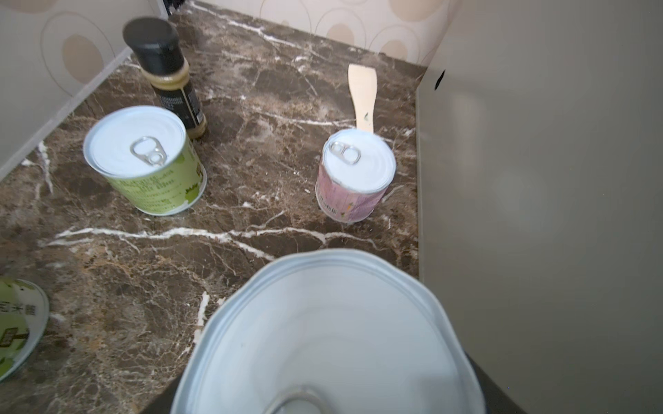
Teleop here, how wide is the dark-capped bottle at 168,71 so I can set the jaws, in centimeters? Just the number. 3.8
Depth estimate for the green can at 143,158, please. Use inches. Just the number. 7.6
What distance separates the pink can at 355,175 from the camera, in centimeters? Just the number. 22.3
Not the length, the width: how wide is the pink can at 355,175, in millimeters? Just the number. 69
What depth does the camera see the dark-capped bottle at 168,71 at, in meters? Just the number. 0.213
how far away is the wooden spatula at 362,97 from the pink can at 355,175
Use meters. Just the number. 0.201
